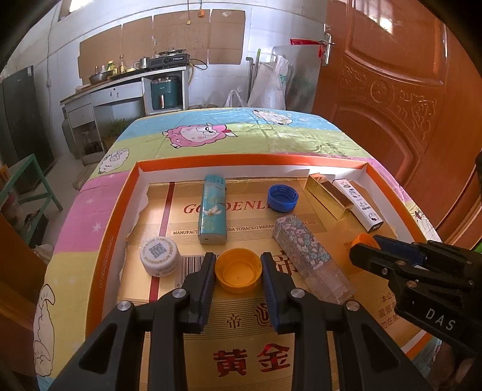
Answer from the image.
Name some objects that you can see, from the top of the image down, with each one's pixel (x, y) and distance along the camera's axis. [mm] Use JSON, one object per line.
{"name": "white plastic bag", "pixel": [268, 91], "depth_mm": 1091}
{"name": "white plastic bag", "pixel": [234, 99], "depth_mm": 1018}
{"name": "blue bottle cap", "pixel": [283, 198], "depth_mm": 180}
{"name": "shallow cardboard tray", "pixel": [133, 199], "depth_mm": 159}
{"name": "gold cardboard box", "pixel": [335, 201], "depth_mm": 169}
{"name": "teal lighter", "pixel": [212, 226], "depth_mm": 141}
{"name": "white bottle cap", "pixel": [160, 256], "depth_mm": 116}

